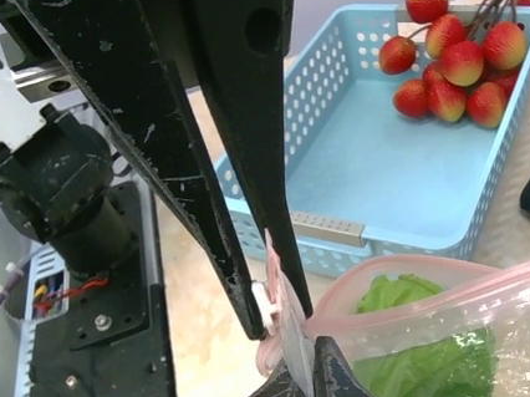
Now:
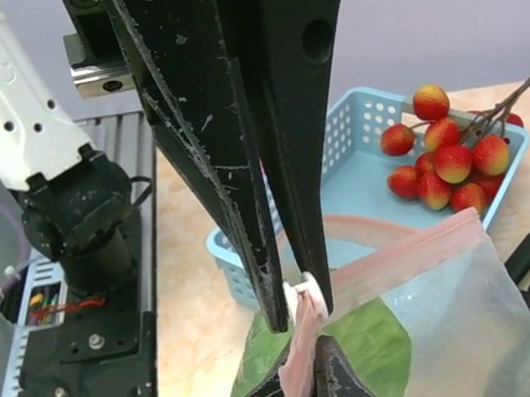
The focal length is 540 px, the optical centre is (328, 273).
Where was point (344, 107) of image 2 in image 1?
[332, 30]
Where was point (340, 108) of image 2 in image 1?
[328, 32]
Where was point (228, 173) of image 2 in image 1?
moved
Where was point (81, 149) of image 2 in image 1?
[43, 112]
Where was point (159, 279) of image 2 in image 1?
[164, 249]
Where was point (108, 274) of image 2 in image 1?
[107, 250]
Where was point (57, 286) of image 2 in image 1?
[61, 275]
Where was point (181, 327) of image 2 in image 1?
[191, 295]
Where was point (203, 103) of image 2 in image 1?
moved
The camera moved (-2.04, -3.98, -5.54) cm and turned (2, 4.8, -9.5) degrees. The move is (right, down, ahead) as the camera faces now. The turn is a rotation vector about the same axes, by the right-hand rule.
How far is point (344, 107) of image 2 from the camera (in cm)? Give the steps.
Same point in image 1: (332, 30)
Lens distortion: small
With the camera's turn undone = (332, 30) rotated by (-2, -4.8, 9.5) degrees = (325, 52)
Shift in y = 52 - 107 = -55 px
Pixels from centre = 52 - 273 = -221 px
Depth = (focal length · move down - pixels from centre · move ahead) / shift = (540 · (-3.98) - (-221) · (-5.54)) / (-55) = (-2149.2 - 1224.34) / (-55) = -3373.54 / (-55) = 61.3 cm
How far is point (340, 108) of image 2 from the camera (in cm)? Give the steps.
Same point in image 1: (328, 32)
Lens distortion: small
With the camera's turn undone = (328, 32) rotated by (-2, -4.8, 9.5) degrees = (321, 54)
Shift in y = 54 - 108 = -54 px
Pixels from centre = 54 - 273 = -219 px
Depth = (focal length · move down - pixels from centre · move ahead) / shift = (540 · (-3.98) - (-219) · (-5.54)) / (-54) = (-2149.2 - 1213.26) / (-54) = -3362.46 / (-54) = 62.3 cm
